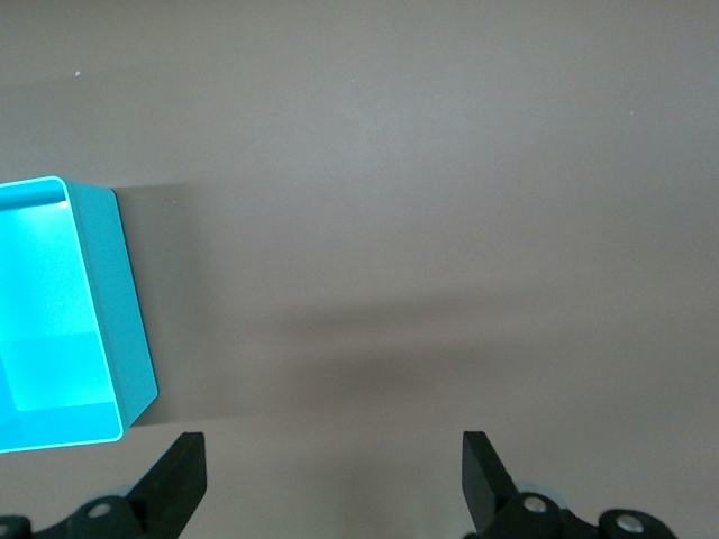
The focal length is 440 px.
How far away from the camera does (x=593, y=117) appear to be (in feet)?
1.708

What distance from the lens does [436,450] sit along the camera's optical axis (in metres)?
0.610

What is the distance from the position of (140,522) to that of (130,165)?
0.559 meters

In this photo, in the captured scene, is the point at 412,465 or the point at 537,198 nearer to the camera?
the point at 537,198

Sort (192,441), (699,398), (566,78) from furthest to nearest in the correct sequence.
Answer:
(699,398)
(566,78)
(192,441)

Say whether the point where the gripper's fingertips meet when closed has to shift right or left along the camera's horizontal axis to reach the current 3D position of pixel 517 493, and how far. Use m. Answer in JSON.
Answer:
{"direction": "right", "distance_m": 0.051}

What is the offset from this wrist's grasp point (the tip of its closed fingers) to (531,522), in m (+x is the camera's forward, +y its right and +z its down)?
(-0.067, 0.048, -0.006)

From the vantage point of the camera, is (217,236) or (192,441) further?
(217,236)

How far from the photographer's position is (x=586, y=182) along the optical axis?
535 millimetres

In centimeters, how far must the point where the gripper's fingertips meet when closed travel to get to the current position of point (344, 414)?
46.5

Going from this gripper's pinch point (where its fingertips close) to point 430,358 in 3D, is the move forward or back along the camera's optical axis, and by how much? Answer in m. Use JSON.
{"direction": "forward", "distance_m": 0.423}

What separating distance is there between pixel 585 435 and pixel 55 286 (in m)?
0.755

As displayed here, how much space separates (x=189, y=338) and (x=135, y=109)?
309 mm

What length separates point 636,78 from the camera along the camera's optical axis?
0.510 m

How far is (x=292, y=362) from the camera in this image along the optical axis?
600mm

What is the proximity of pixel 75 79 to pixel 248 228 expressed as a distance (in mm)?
288

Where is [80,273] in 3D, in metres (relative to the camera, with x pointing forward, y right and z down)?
(0.587, -0.384, -0.001)

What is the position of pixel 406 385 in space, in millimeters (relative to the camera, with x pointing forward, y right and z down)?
(596, 59, 152)

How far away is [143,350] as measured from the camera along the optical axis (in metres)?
0.594

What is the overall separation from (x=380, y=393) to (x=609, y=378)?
30.7 cm

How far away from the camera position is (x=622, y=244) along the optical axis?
1.787 feet

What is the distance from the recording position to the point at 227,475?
638mm

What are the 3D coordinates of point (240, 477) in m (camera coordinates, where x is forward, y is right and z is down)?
(0.638, -0.180, 0.300)

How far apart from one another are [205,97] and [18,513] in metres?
0.694

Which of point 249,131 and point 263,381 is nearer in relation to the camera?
point 249,131

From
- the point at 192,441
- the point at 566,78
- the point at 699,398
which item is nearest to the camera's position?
the point at 192,441

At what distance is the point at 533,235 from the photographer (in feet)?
1.803
